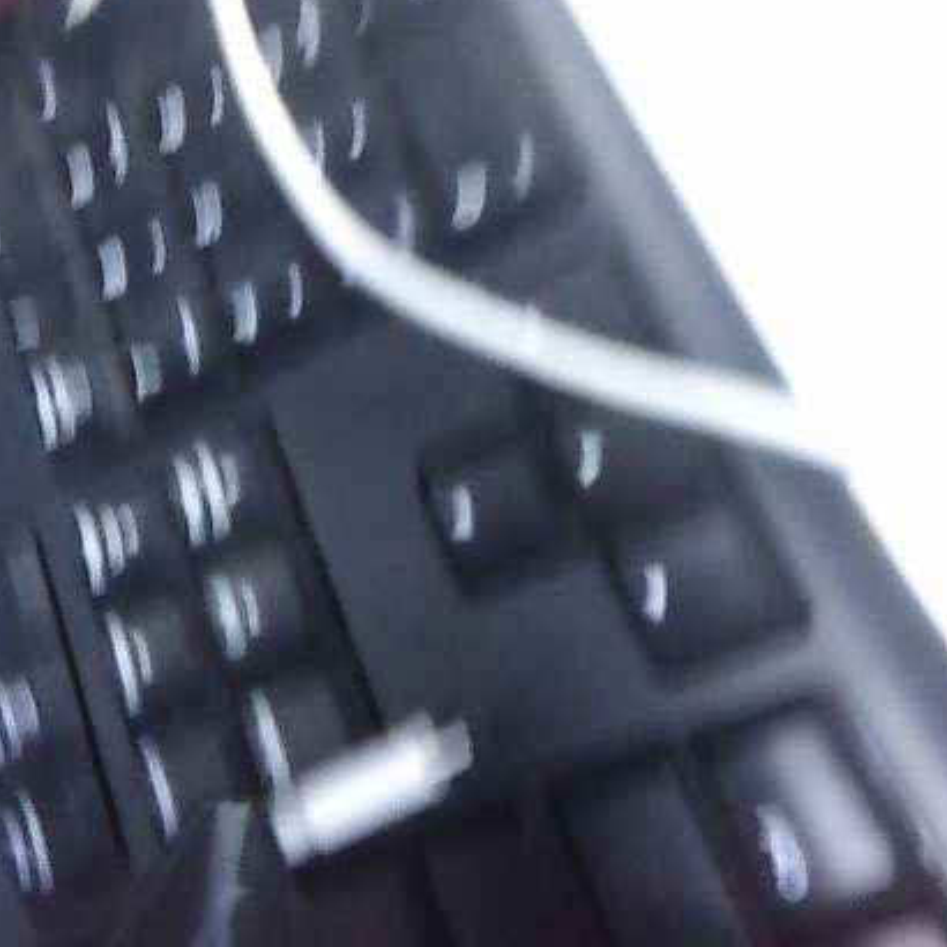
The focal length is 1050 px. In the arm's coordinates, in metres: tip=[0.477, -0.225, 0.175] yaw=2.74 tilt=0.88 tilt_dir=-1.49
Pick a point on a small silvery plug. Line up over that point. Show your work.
Small silvery plug: at (370, 784)
Spot straight below the gripper: (455, 769)
Error right in the picture ~ -0.011 m
Error up in the picture ~ -0.002 m
Picture right, in the arm's axes = (cos(yaw), sin(yaw)) = (cos(2.74), sin(2.74)) = (-0.920, 0.391)
Picture up, in the arm's axes = (-sin(yaw), cos(yaw)) = (-0.391, -0.920)
Move = error right * picture right + error up * picture up = -0.011 * (-0.920, 0.391) + (-0.002) * (-0.391, -0.920) = (0.011, -0.002) m
Target = tip + move = (0.477, -0.225) + (0.011, -0.002) = (0.488, -0.227) m
Distance to move = sqrt(0.011**2 + (-0.002)**2) = 0.011 m
Lined up before moving (within 0.02 m)? 0.011 < 0.02, so yes
